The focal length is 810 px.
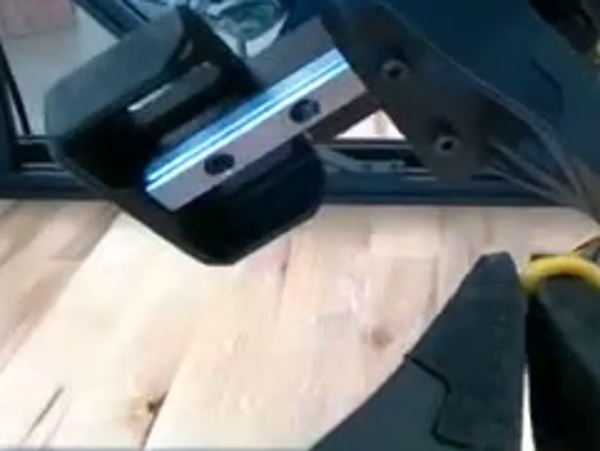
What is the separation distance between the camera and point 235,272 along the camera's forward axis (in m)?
0.49

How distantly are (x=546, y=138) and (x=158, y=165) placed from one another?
3.30 inches

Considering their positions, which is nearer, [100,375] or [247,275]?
[100,375]

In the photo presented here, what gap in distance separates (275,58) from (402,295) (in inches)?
11.92

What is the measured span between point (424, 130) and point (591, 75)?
0.131 feet

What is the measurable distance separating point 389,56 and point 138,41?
5.6 centimetres

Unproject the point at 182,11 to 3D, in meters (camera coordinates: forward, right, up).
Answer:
(0.165, -0.023, 0.043)

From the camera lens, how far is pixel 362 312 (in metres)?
0.45

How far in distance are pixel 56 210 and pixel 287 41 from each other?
0.44 meters

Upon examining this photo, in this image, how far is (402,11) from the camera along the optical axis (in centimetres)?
12.6

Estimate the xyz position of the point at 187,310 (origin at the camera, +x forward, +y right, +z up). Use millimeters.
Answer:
(466, -58, -45)

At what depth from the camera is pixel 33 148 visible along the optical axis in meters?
0.63

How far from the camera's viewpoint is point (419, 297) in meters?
0.46

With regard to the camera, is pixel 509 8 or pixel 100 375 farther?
pixel 100 375

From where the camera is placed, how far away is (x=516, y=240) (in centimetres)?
50.2

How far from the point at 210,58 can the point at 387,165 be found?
401 millimetres

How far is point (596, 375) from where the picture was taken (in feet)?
0.23

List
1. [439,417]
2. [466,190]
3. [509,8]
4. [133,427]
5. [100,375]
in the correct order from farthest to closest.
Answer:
[466,190] > [100,375] > [133,427] > [509,8] > [439,417]

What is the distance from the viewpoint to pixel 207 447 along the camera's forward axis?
375 millimetres

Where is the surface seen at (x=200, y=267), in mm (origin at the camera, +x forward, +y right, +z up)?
(504, -56, -24)

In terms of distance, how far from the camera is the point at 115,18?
534mm

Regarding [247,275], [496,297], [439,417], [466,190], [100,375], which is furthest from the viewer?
[466,190]
